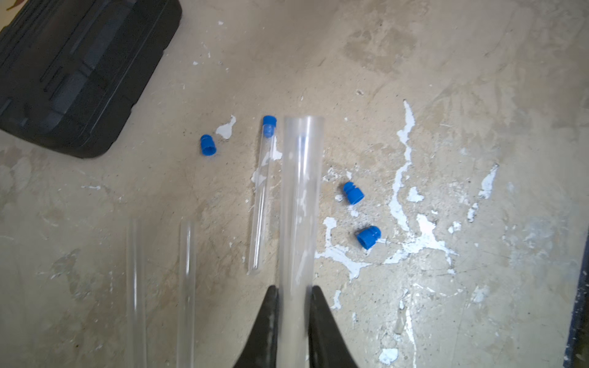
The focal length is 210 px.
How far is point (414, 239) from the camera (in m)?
0.206
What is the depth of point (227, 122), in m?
0.257
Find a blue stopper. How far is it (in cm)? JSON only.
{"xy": [354, 194], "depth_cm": 21.0}
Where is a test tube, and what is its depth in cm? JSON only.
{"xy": [268, 137], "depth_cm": 24.0}
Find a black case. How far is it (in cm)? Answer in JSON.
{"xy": [82, 50], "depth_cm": 21.5}
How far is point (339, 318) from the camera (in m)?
0.194
